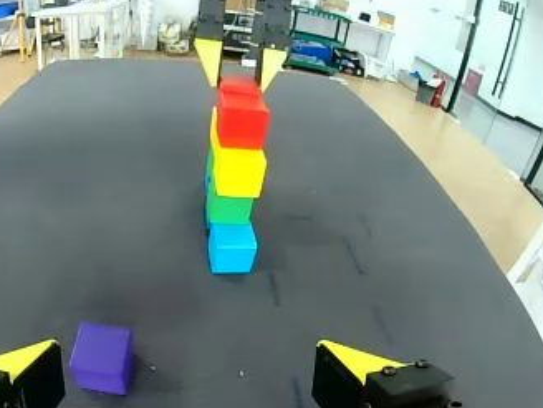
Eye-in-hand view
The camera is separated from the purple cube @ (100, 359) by 6.0 in.
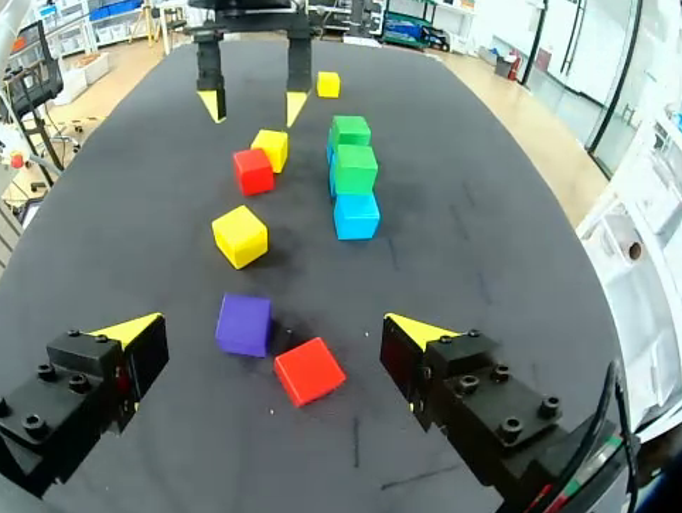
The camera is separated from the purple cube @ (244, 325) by 6.6 in.
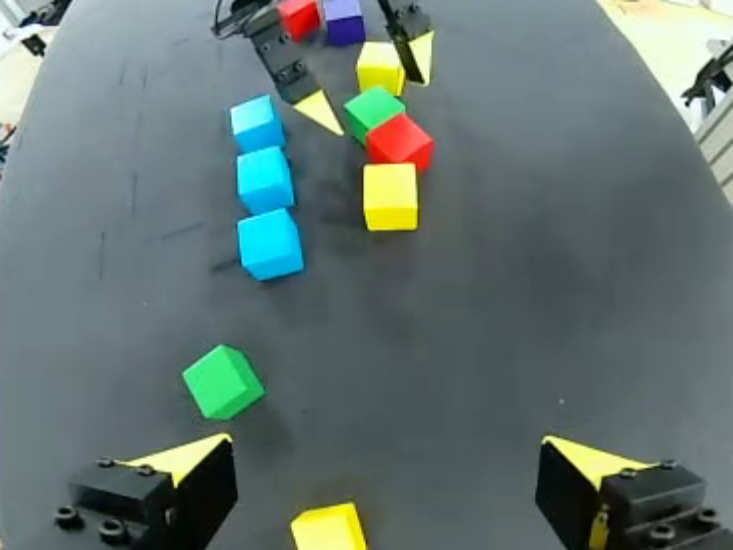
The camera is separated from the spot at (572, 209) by 10.0 in.
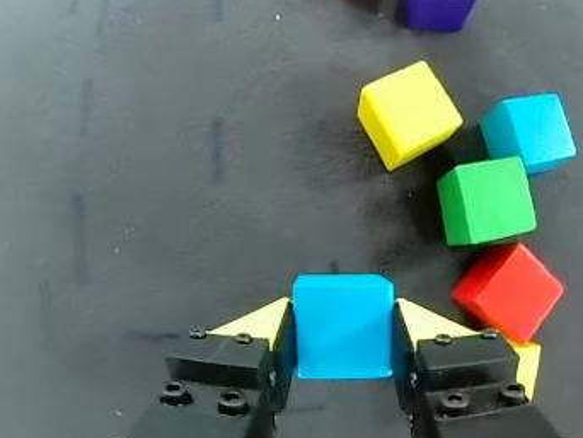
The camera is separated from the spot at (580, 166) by 5.6 in.
